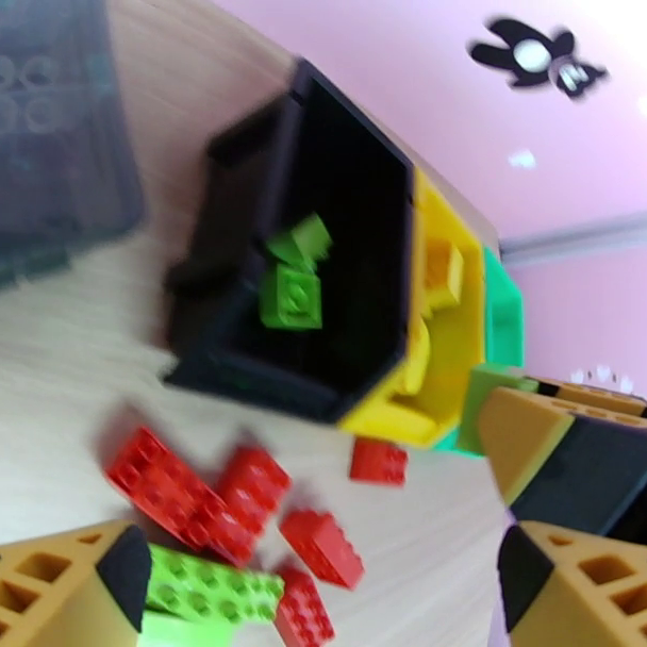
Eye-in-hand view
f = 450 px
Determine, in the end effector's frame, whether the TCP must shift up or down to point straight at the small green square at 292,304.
Down.
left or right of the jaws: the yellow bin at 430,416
Right.
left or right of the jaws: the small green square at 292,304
Left.
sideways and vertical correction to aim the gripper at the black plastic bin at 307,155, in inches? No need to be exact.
Left: 0 inches, up: 2 inches.
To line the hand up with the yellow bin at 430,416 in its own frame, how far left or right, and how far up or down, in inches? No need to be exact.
Right: 3 inches, down: 5 inches.
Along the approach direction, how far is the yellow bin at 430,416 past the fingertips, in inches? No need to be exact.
9 inches.
